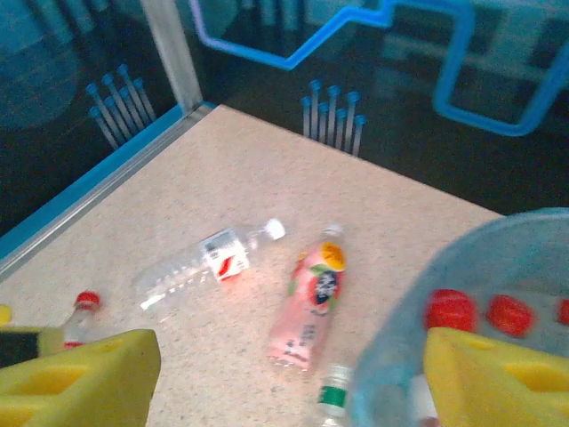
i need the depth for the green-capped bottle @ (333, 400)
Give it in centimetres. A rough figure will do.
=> 38 centimetres
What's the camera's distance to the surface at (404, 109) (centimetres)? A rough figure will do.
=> 54 centimetres
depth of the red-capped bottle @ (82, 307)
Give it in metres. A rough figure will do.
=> 0.48 metres
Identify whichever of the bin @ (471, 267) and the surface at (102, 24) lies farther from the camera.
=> the surface at (102, 24)
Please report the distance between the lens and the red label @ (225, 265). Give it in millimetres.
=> 488 millimetres
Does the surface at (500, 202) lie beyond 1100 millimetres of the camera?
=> no
